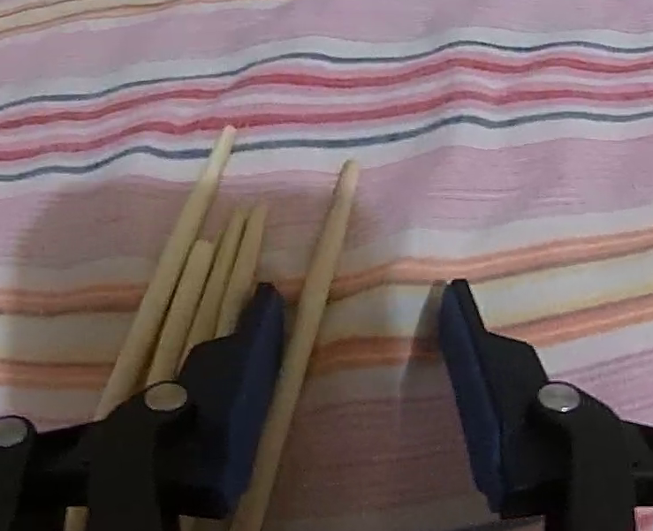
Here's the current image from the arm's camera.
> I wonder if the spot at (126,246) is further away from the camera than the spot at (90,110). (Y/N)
N
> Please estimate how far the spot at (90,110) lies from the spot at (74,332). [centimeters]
7.7 cm
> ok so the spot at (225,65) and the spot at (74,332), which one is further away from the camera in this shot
the spot at (225,65)
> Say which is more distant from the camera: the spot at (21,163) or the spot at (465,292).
the spot at (21,163)
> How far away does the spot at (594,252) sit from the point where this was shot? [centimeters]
13.0 cm
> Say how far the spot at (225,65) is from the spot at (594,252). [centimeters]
12.6 cm
